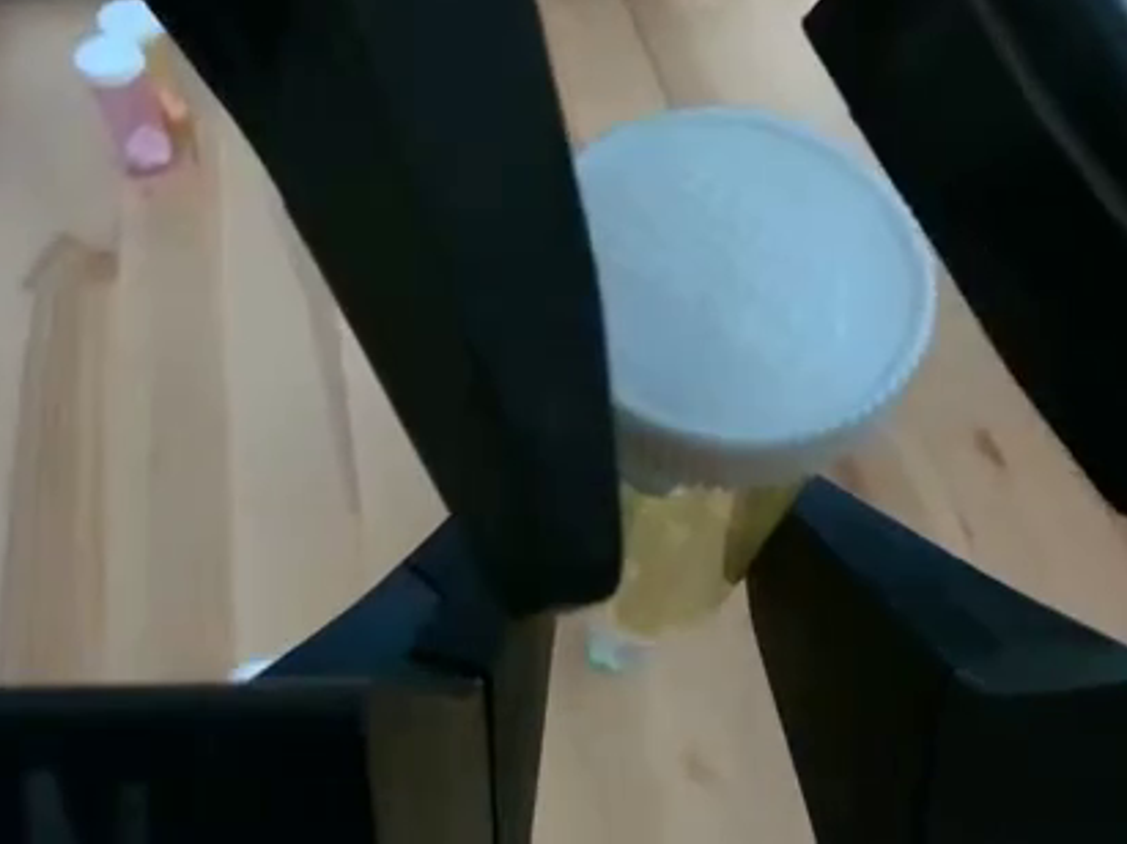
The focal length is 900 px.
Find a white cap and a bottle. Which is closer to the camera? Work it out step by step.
White cap: pixel (763, 253), depth ≈ 5.8 cm
Bottle: pixel (105, 58), depth ≈ 37.3 cm
Depths: 5.8 < 37.3
Closer: white cap
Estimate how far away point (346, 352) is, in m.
0.373
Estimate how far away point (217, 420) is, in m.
0.350
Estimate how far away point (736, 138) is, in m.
0.062
